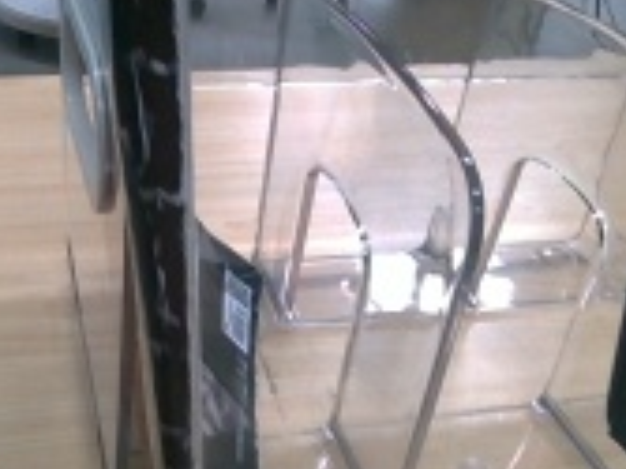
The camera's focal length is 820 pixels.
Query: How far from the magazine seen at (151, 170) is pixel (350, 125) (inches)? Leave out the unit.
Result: 6.7
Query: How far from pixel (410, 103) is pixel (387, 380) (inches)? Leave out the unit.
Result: 3.0
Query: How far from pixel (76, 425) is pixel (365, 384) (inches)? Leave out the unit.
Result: 3.8
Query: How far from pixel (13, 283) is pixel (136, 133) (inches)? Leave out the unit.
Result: 10.4
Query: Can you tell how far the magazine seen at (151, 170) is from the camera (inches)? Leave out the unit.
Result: 3.1
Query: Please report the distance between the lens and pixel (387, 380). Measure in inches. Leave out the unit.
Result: 8.9
